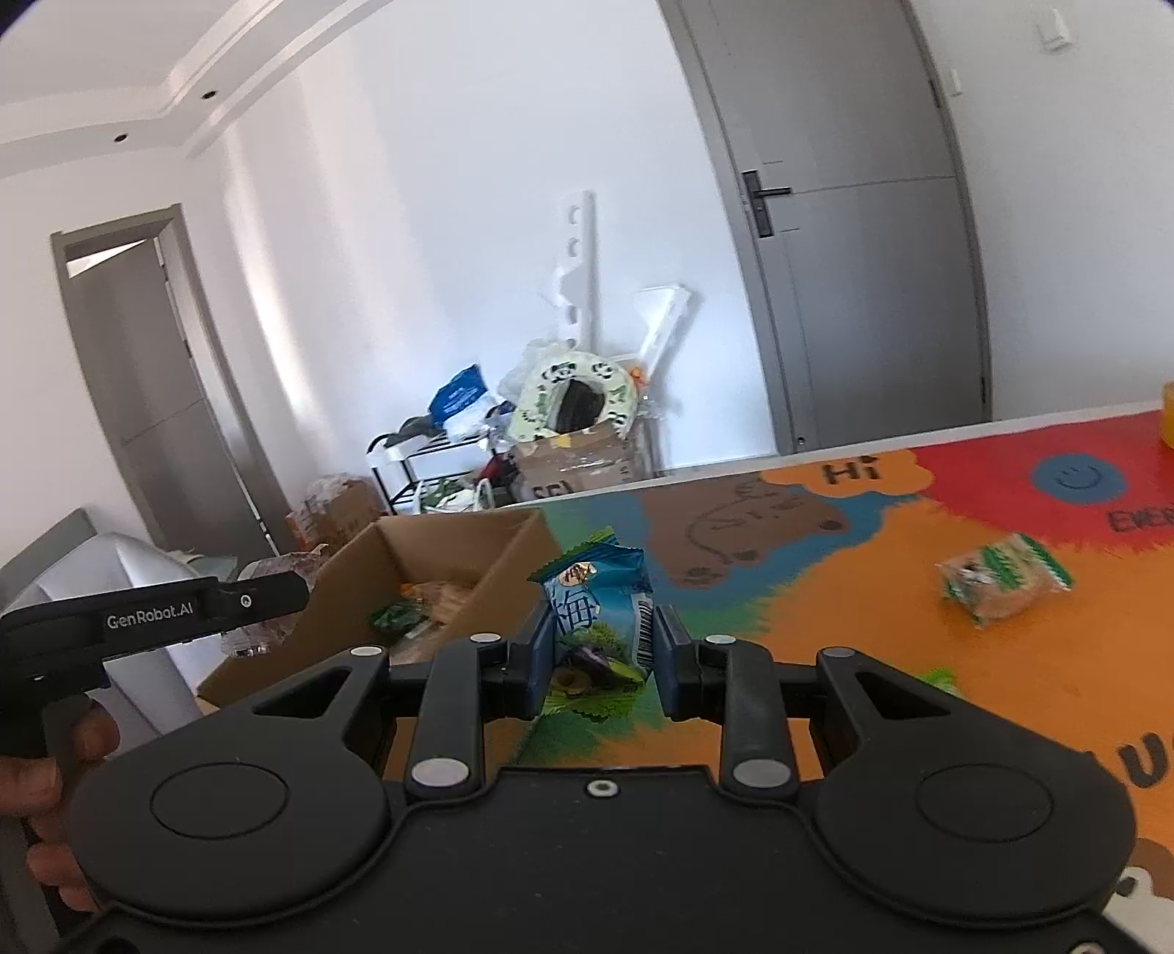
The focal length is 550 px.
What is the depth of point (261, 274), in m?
2.196
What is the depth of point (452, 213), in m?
1.878
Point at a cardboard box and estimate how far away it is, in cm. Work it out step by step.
Pixel: (593, 459)
Edges: (521, 472), (641, 447)
Size in the image = √((641 - 521)² + (472 - 447)²) = 123 px
Actual size ≈ 42.7 cm
Distance = focal length × actual size / size in the image = 550 × 42.7 / 123 = 190.9 cm
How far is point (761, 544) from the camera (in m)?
0.422
